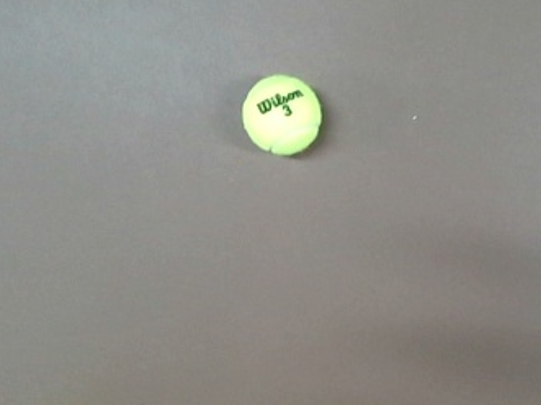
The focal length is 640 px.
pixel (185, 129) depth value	62.7 centimetres.
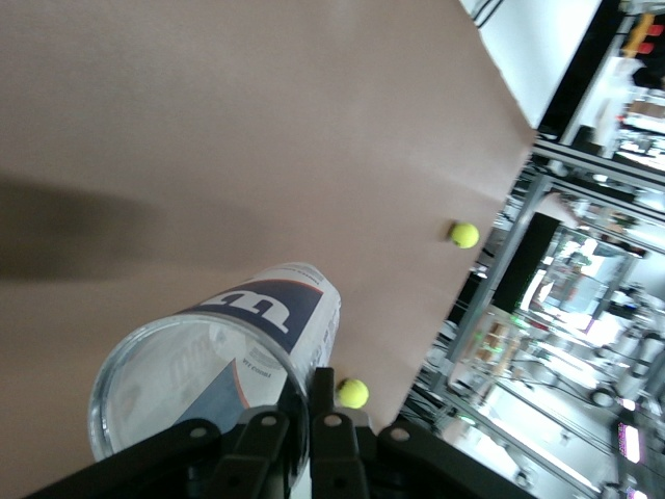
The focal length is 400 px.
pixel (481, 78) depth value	77.9 centimetres.
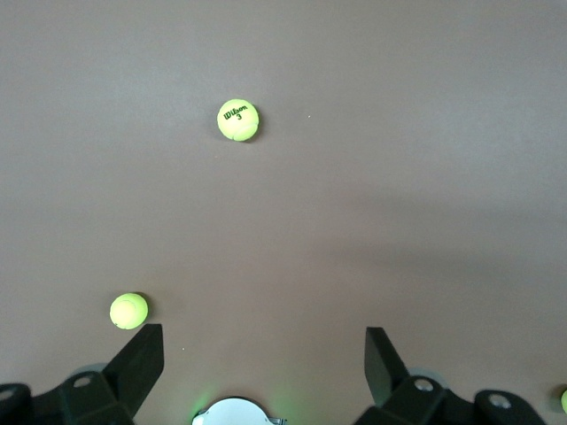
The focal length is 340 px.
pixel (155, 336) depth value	14.7 centimetres.
